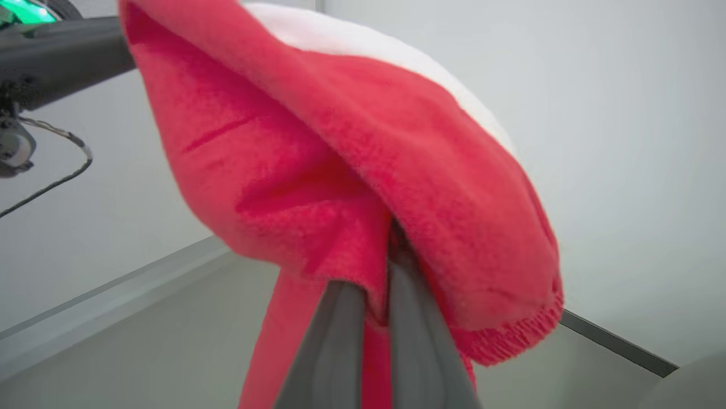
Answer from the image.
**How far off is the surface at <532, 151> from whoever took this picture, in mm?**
Its depth is about 563mm.

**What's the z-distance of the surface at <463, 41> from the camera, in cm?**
59.4cm.

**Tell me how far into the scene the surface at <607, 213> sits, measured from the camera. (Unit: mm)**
Depth: 503mm.

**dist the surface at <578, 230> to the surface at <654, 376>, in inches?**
13.3in

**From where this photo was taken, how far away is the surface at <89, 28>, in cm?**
I'd say 10.8cm.

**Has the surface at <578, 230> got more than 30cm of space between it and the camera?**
yep

